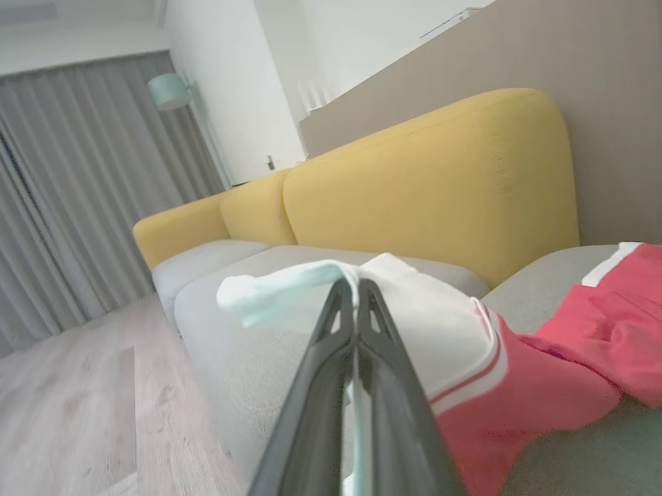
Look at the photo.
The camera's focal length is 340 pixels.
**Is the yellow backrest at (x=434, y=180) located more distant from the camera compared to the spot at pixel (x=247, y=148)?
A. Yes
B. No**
B

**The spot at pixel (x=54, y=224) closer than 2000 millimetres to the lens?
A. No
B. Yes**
A

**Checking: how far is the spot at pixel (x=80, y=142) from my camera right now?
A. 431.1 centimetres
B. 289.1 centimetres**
B

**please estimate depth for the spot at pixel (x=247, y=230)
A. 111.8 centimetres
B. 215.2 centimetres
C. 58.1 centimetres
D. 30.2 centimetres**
B

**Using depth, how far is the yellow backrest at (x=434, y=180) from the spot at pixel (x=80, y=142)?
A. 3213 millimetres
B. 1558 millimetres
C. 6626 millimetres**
A

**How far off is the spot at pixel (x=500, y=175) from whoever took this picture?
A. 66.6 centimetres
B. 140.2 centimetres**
A

